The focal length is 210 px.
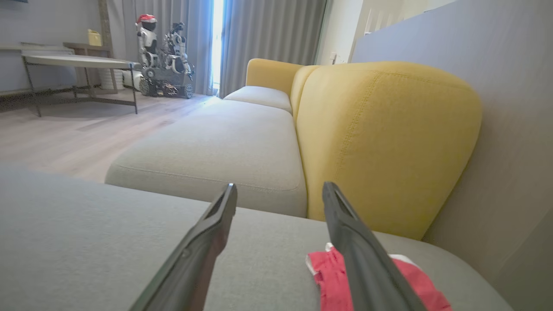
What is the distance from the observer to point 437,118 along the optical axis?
418mm

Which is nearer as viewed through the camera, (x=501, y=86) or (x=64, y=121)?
(x=501, y=86)

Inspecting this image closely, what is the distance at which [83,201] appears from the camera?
1.136 feet

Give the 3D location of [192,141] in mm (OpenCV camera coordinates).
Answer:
(-273, -103, 685)

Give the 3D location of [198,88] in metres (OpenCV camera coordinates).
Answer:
(-1.309, -1.415, 3.559)

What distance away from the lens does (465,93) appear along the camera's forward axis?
41.3cm

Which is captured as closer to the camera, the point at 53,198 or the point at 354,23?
the point at 53,198

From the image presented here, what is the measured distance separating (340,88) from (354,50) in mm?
1240

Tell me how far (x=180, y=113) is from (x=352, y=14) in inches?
74.77

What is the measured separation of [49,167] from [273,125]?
1184 mm

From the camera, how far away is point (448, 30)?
61.0cm

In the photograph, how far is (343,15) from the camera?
1935 millimetres

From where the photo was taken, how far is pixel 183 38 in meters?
2.976

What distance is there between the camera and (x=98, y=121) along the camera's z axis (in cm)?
174.1

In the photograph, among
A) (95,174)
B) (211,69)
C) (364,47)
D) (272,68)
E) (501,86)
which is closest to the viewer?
(501,86)

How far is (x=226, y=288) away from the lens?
0.811 ft

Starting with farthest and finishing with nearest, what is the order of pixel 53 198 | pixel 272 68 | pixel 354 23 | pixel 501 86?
pixel 272 68 → pixel 354 23 → pixel 501 86 → pixel 53 198

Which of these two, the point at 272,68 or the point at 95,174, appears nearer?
the point at 95,174

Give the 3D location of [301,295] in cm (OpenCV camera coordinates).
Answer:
(3.0, 14.8, 25.6)

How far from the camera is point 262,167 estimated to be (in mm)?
626

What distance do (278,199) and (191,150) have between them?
300 millimetres

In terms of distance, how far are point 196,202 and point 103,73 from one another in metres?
3.305

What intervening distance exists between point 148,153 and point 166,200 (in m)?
0.280
